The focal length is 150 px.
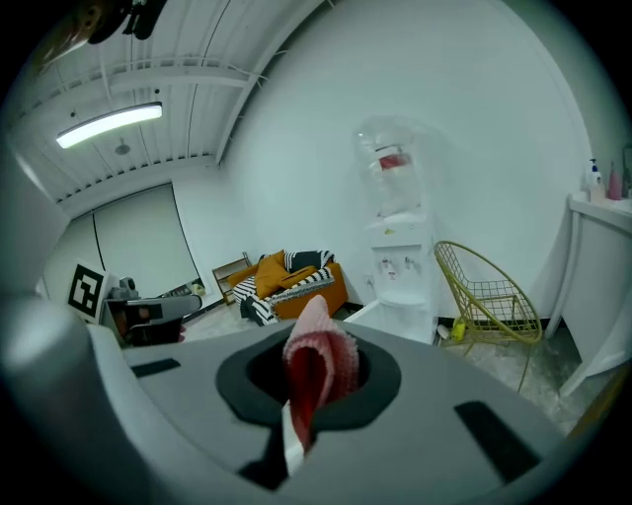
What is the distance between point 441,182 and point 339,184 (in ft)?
2.18

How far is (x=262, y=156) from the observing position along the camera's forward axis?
158.7 cm

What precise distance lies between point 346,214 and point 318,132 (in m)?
0.69

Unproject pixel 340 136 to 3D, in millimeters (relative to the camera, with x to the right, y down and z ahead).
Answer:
(167, -772, 884)

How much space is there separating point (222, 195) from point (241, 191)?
0.71m

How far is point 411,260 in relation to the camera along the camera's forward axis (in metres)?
0.61

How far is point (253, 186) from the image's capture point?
194.2 centimetres

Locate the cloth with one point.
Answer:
[316, 363]

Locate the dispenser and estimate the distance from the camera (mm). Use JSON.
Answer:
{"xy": [401, 257], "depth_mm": 647}

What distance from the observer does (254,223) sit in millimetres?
2243

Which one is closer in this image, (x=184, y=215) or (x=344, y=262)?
(x=344, y=262)

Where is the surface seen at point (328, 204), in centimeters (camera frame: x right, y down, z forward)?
(9.9, -34.8, 116.8)

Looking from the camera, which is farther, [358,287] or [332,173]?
[358,287]

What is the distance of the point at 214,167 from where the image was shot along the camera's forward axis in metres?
2.52

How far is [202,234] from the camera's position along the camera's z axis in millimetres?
2388

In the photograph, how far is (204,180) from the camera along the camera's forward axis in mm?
2415

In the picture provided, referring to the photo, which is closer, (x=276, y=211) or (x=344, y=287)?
(x=344, y=287)

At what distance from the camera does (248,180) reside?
1995 millimetres

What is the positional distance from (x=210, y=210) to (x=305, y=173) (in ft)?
7.62
